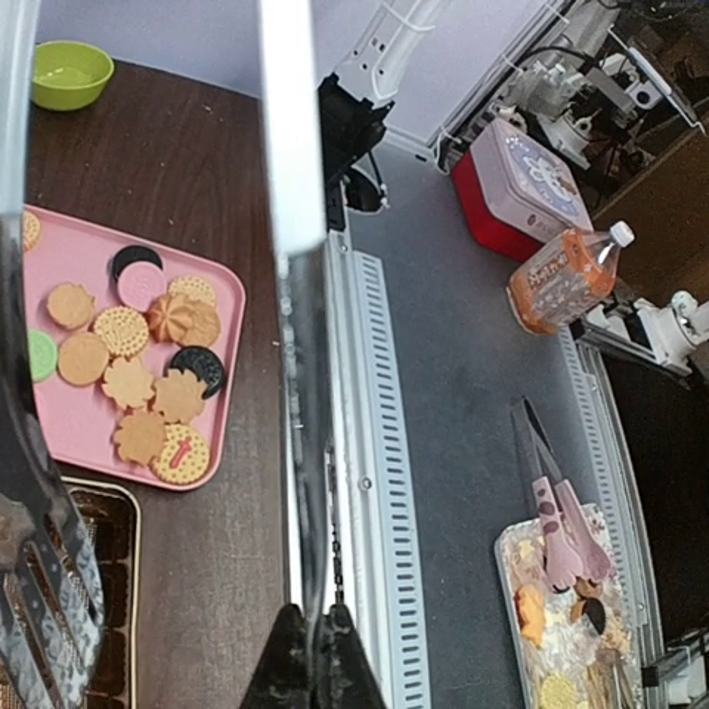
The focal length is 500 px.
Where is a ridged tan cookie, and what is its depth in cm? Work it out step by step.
Pixel: (182, 464)
Endpoints: (163, 448), (207, 466)
Size in pixels = sqrt((207 - 163)^2 + (466 - 448)^2) = 48 px
True size: about 3.6 cm
Depth = focal length * true size / size in pixels = 500 * 3.6 / 48 = 37.5 cm
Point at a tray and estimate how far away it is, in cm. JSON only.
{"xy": [74, 251], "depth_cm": 40.8}
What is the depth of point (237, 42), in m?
0.595
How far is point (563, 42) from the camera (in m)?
0.579
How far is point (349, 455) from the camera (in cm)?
44.6
